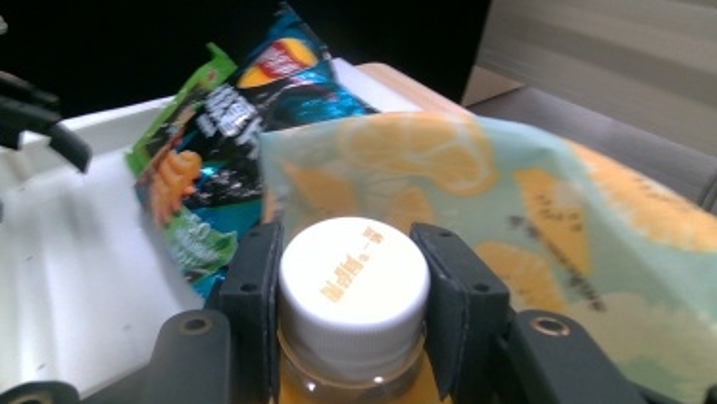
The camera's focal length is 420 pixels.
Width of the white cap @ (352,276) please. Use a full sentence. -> Edge to edge, the white cap @ (352,276) spans 2.7 centimeters.
